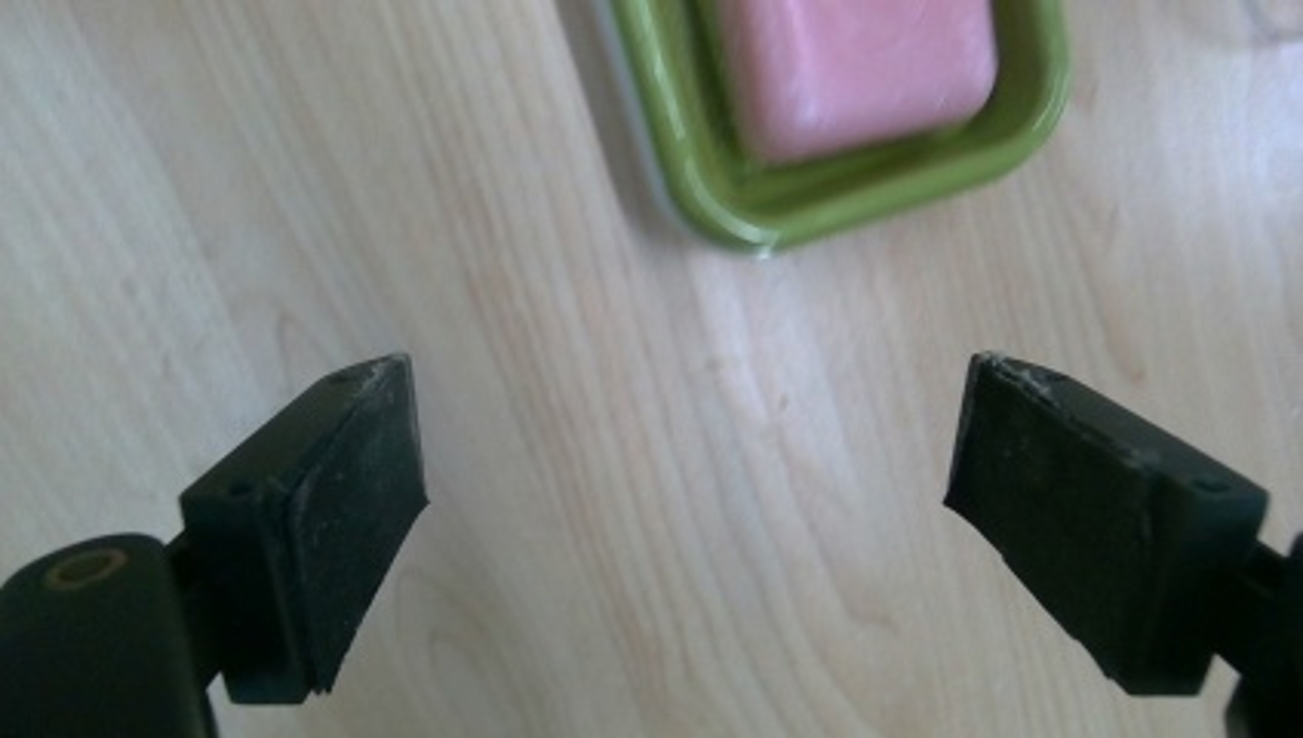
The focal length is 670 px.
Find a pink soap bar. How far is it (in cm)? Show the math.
Position in the image: (855, 72)
Endpoints: (732, 81), (991, 81)
Apparent span = 991 - 732 = 259 px
Real span ≈ 5.4 cm
Depth = focal length * real span / apparent span = 670 * 5.4 / 259 = 14.0 cm
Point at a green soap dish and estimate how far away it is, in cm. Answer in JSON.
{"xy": [763, 207], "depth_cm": 14.2}
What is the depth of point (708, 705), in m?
0.200
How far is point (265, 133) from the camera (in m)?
0.161
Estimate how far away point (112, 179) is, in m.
0.159
